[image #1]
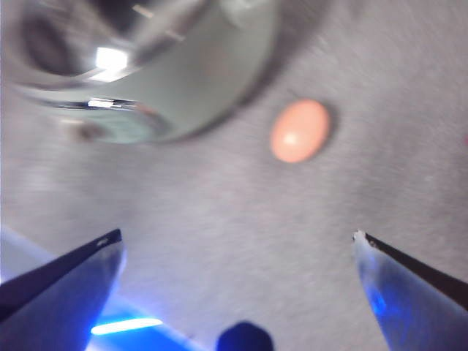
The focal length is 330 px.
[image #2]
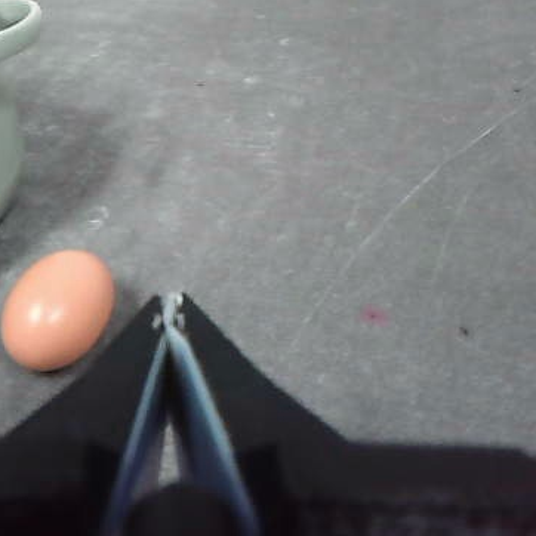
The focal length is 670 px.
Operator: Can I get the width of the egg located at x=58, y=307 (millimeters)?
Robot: 57
